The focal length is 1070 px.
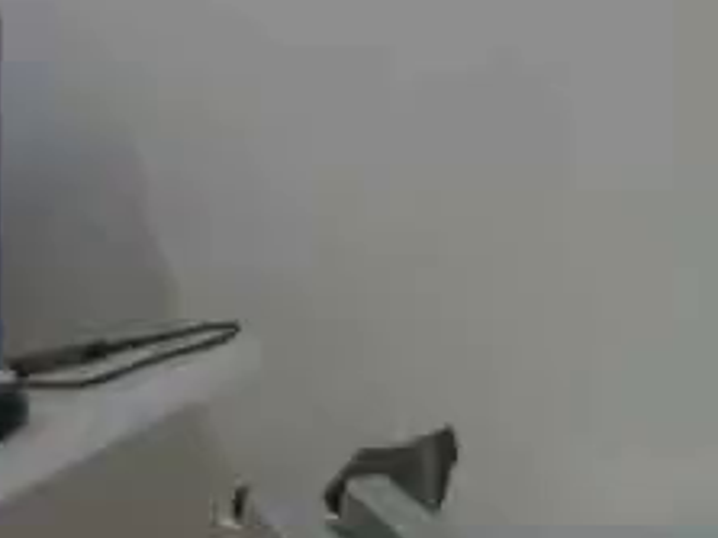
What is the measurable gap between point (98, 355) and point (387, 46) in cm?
28.7

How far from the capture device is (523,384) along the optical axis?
0.77 metres

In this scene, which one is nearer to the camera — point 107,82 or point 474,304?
point 474,304

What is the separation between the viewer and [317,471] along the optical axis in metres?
0.86

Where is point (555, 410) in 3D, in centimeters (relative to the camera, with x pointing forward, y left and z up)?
(76.5, -14.3, -10.3)

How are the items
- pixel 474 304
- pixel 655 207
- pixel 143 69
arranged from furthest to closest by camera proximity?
pixel 143 69 → pixel 474 304 → pixel 655 207

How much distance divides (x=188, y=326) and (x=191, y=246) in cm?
6.2

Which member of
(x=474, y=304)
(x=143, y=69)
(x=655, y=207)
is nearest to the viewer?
(x=655, y=207)

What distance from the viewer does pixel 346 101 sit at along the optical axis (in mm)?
792

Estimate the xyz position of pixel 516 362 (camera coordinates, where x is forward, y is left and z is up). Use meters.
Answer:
(0.771, -0.115, -0.068)

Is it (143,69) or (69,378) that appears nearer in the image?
(69,378)

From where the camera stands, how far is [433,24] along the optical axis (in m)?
0.75

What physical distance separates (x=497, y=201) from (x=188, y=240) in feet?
0.82

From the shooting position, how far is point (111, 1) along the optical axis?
861 mm

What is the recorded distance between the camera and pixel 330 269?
2.690 ft

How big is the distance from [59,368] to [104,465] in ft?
0.63

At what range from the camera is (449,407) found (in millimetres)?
800

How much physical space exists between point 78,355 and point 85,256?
0.441 ft

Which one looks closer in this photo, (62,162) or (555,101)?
(555,101)

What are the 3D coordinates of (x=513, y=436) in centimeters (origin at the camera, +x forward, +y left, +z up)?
(78.3, -11.5, -12.3)

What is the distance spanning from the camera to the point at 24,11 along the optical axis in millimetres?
893

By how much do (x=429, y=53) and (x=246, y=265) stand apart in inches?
8.59

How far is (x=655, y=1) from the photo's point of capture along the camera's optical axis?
684mm
